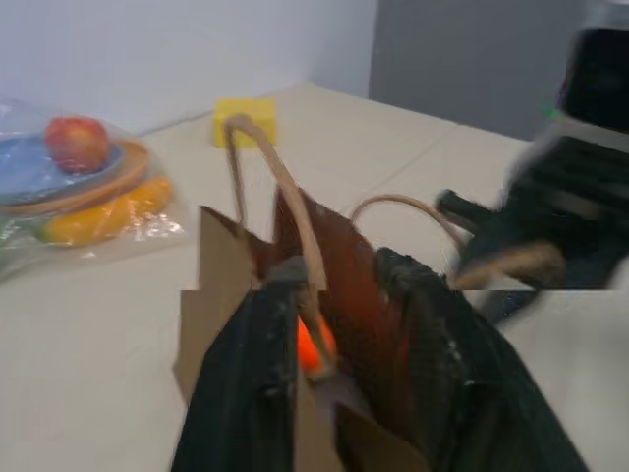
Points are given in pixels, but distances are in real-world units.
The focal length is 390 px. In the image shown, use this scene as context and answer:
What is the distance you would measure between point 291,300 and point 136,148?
21.30 inches

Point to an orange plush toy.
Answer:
(311, 346)

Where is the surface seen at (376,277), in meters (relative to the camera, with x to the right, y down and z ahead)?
(0.017, 0.011, 0.101)

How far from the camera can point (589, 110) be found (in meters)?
0.138

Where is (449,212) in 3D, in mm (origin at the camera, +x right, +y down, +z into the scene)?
(72, -12, 203)

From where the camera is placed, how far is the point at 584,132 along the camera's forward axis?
142 millimetres

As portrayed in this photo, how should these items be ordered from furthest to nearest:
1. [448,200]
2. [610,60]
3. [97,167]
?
[97,167]
[448,200]
[610,60]

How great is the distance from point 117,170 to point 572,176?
0.465 m

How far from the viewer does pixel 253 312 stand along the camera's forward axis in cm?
7.3

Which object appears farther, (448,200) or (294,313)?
(448,200)

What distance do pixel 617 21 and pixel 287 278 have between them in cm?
13.1

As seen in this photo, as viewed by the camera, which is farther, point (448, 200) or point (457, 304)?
point (448, 200)

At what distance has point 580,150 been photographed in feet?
0.473

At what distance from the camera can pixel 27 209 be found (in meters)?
0.399

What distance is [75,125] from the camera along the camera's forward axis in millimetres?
481

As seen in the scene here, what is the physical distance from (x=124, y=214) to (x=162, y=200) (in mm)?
60

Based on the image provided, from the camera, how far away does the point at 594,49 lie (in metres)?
0.129

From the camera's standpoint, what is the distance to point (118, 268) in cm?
40.3
